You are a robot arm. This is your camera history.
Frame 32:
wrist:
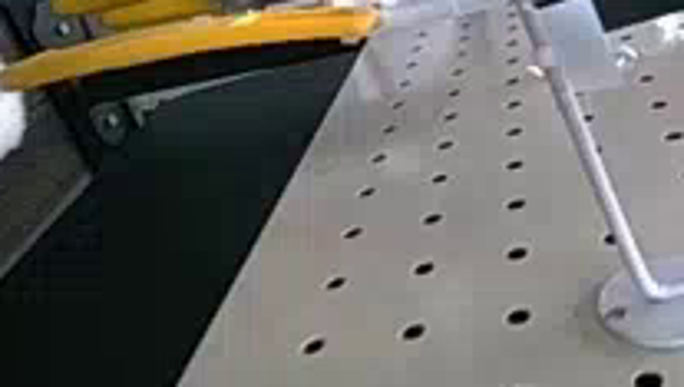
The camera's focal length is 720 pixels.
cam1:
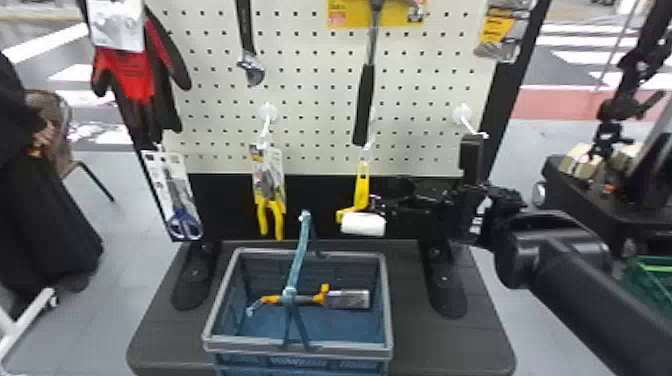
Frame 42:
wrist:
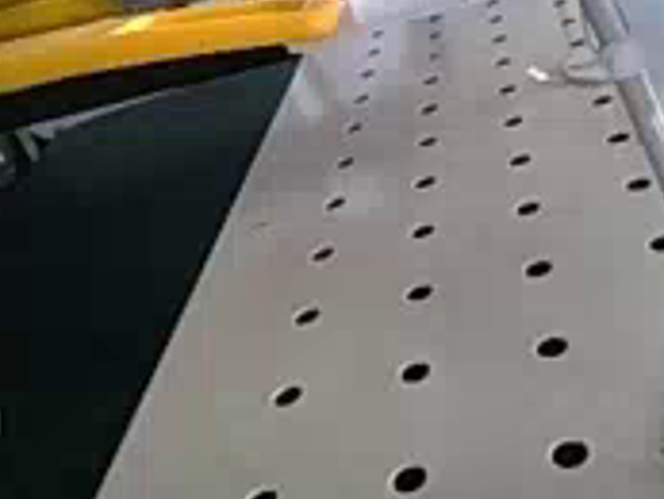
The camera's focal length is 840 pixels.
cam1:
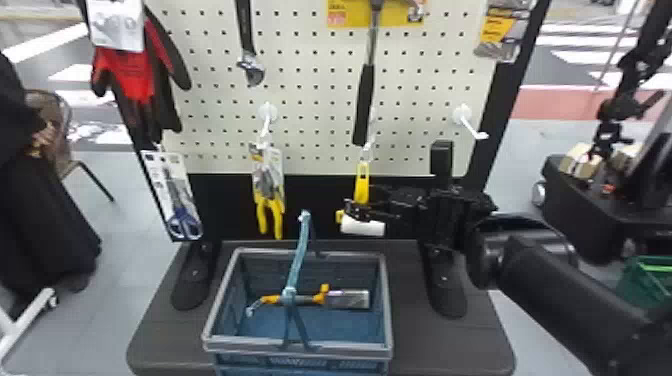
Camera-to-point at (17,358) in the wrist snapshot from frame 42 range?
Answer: Approximately 0.377 m.
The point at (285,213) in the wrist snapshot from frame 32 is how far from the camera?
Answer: Approximately 0.286 m.
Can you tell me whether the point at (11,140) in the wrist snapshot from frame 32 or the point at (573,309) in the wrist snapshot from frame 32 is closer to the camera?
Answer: The point at (573,309) in the wrist snapshot from frame 32.
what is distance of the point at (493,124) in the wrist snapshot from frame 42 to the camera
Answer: Approximately 0.272 m.
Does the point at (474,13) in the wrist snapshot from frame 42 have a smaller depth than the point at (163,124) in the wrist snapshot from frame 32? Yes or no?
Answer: Yes.
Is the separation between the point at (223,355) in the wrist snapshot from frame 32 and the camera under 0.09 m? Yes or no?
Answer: No.
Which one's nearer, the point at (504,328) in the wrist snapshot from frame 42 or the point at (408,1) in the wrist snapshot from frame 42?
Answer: The point at (408,1) in the wrist snapshot from frame 42.
